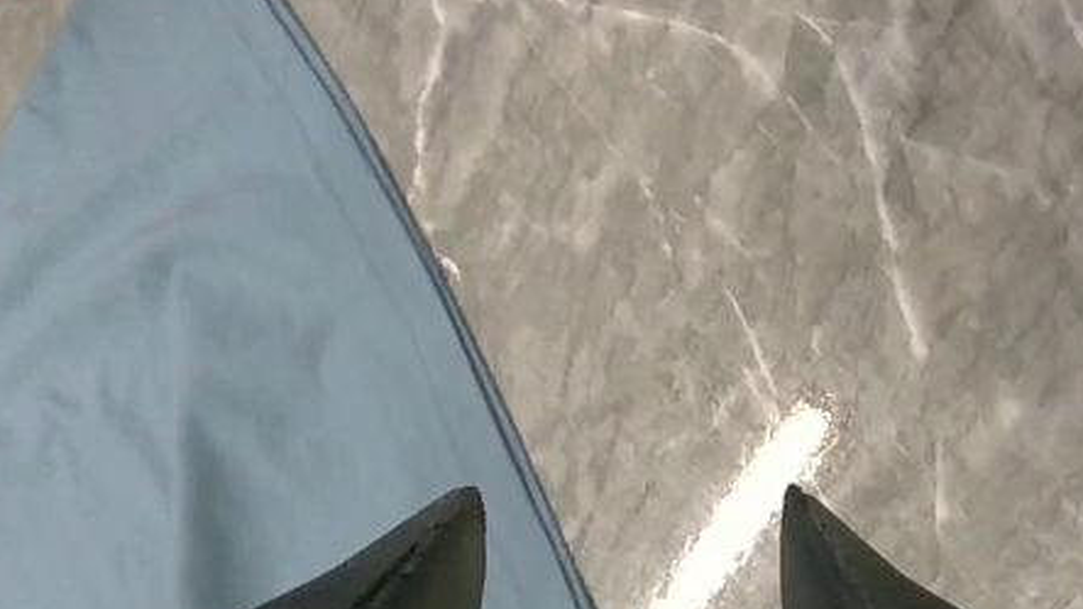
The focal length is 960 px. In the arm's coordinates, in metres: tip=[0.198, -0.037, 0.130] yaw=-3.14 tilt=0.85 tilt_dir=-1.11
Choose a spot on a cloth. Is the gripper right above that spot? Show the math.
Cloth: at (184, 368)
Spot straight below the gripper: (861, 412)
Error right in the image: about -0.274 m
Error up in the image: about 0.000 m
Image right, in the arm's axes = (cos(yaw), sin(yaw)) = (cos(-3.14), sin(-3.14)) = (-1.000, -0.002)
Image up, in the arm's axes = (-sin(yaw), cos(yaw)) = (0.002, -1.000)
Move = error right * image right + error up * image up = -0.274 * (-1.000, -0.002) + 0.000 * (0.002, -1.000) = (0.274, 0.001) m
Goal = tip + move = (0.198, -0.037) + (0.274, 0.001) = (0.472, -0.036) m
Distance to move = sqrt(0.274^2 + 0.001^2) = 0.274 m
Lined up (within 0.02 m)? 0.274 >= 0.02, so no
